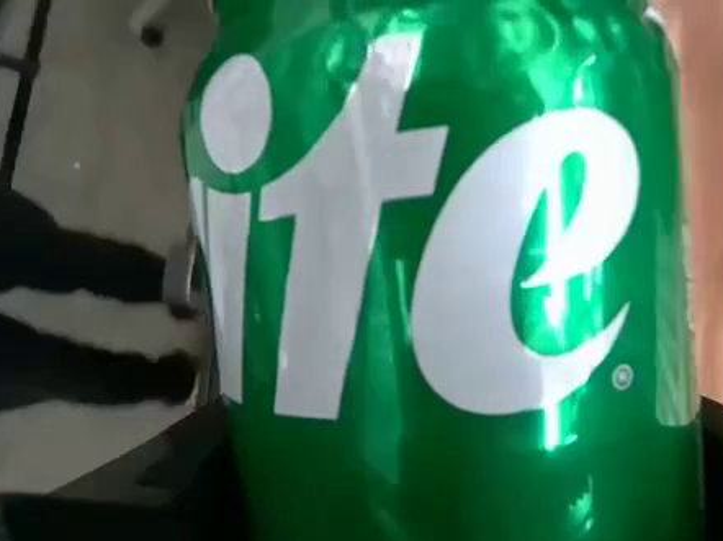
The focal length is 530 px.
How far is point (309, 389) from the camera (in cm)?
6.4
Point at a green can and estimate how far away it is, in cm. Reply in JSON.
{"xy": [431, 146], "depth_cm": 6.0}
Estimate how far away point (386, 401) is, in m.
0.062
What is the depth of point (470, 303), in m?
0.060
